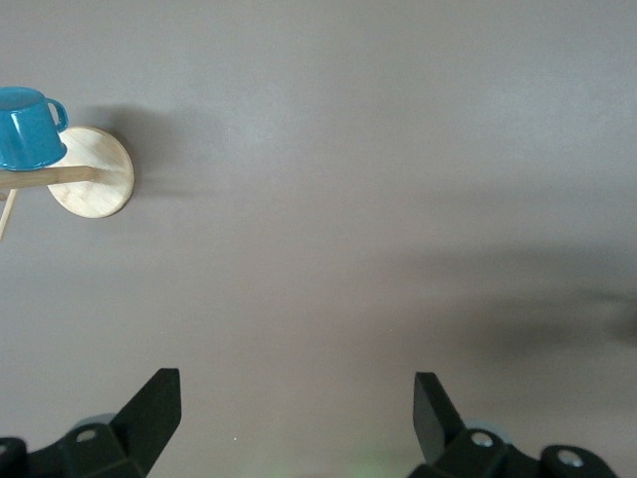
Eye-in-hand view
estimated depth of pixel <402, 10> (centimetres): 51
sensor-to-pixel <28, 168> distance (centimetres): 45
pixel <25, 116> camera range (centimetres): 42
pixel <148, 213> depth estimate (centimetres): 59
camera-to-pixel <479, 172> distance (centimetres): 55
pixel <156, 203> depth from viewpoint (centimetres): 59
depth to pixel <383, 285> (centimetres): 59
